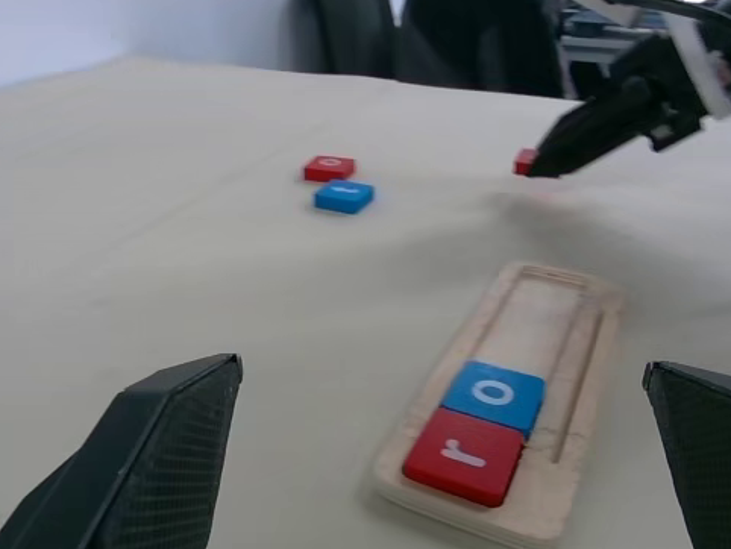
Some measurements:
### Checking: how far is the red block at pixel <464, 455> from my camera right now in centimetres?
18.2 cm

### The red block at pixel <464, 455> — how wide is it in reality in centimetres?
3.1 cm

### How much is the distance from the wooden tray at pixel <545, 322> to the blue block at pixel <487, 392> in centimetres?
6.7 cm

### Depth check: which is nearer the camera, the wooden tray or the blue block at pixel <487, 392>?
the blue block

